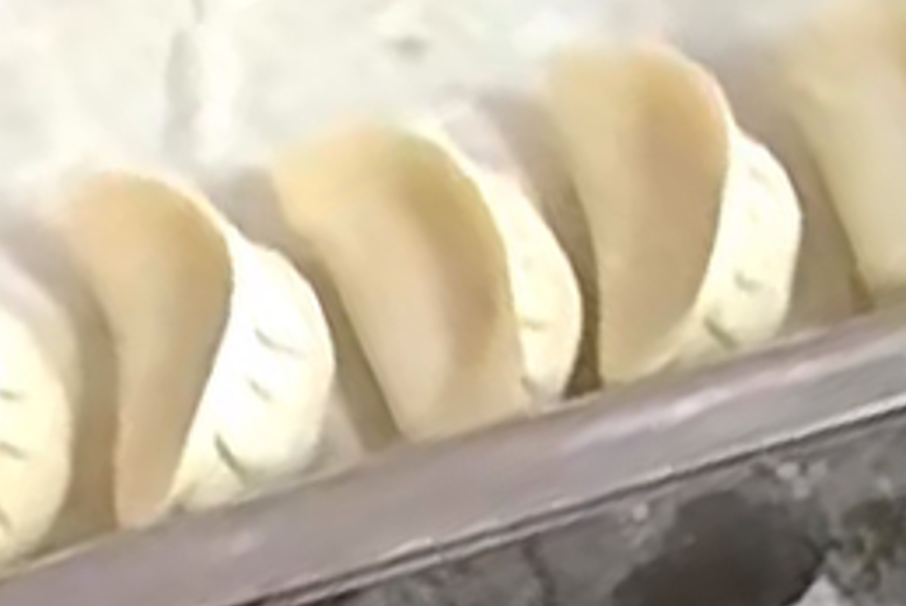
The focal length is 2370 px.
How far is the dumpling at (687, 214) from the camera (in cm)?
32.9
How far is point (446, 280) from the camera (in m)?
0.309
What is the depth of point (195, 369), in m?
0.305
